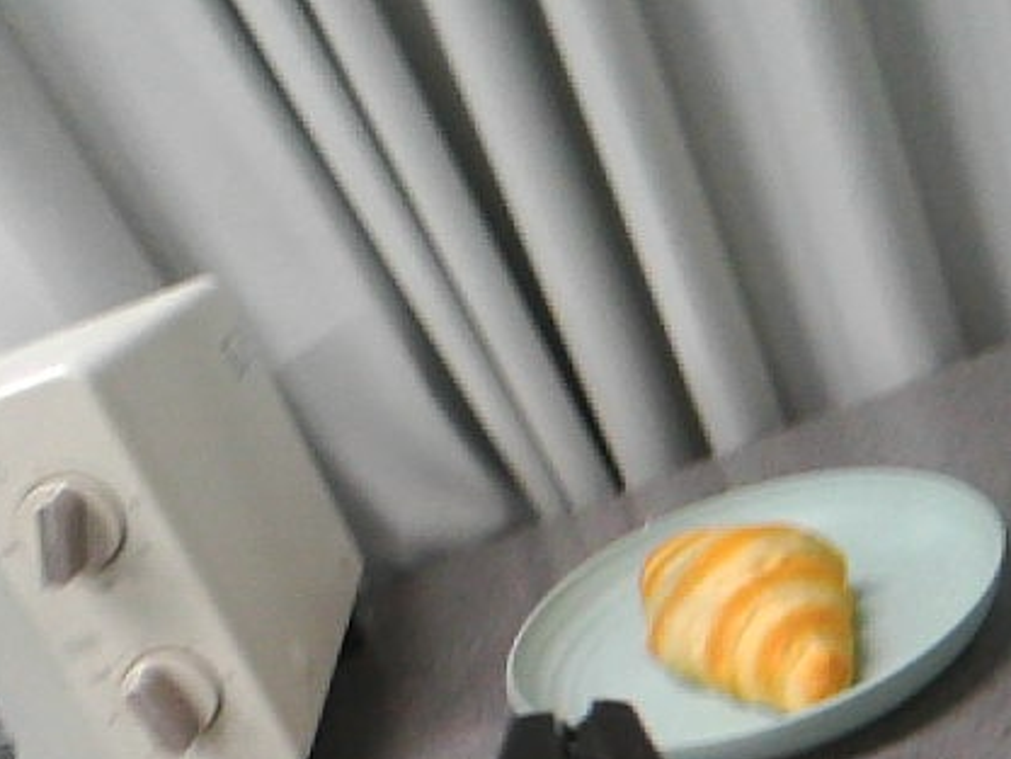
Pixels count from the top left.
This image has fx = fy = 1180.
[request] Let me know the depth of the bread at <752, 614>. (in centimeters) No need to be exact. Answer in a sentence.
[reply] Measured from the camera, the bread at <752, 614> is 43cm away.
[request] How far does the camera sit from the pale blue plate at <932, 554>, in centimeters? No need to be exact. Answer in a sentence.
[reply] The distance between the lens and the pale blue plate at <932, 554> is 48cm.
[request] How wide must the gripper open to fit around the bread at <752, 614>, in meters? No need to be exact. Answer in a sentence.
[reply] The breadth of the bread at <752, 614> is about 0.08m.
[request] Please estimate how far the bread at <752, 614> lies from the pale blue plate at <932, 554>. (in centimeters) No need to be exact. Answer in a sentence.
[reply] A straight line from the bread at <752, 614> to the pale blue plate at <932, 554> would be 10cm long.
